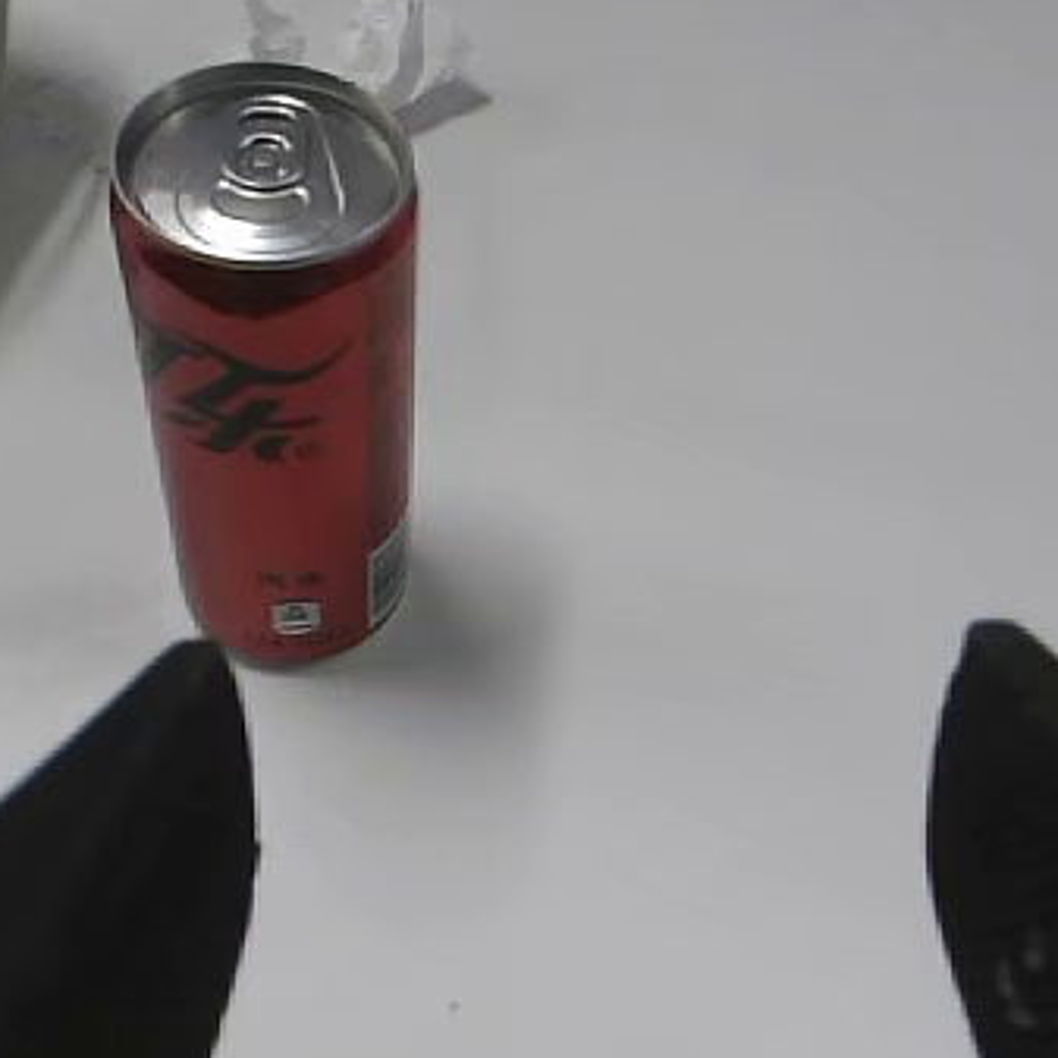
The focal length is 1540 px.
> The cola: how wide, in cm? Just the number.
5.3
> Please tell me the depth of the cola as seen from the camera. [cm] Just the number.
29.0
